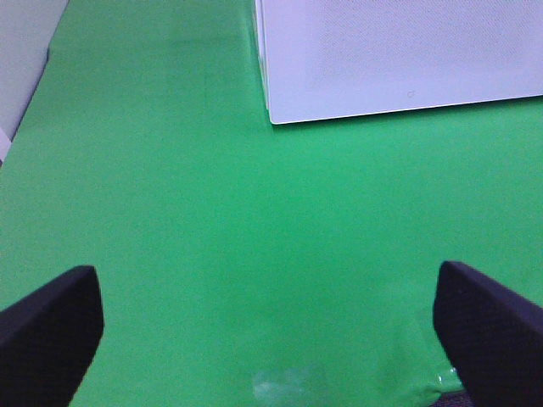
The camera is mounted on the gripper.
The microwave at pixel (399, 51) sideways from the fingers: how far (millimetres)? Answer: The lateral offset of the microwave at pixel (399, 51) from the gripper fingertips is 158 mm to the right.
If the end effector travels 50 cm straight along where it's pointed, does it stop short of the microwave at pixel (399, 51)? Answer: No.
